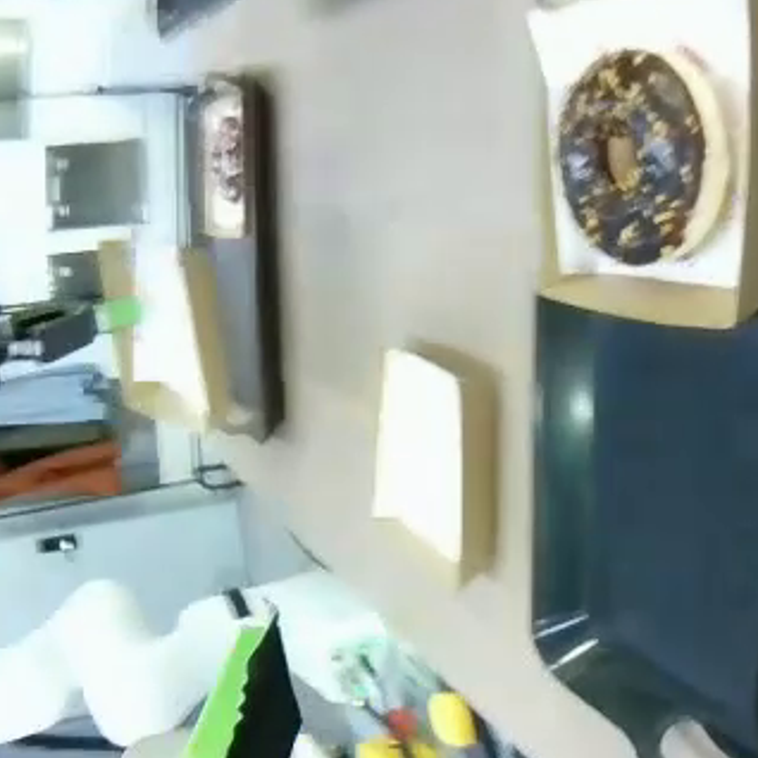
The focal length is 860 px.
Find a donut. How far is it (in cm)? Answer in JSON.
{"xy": [642, 148], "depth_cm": 33.4}
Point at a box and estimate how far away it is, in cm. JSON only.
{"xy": [711, 5], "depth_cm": 30.6}
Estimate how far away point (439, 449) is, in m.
0.571
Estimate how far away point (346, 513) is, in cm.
77.3
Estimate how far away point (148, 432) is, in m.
4.084
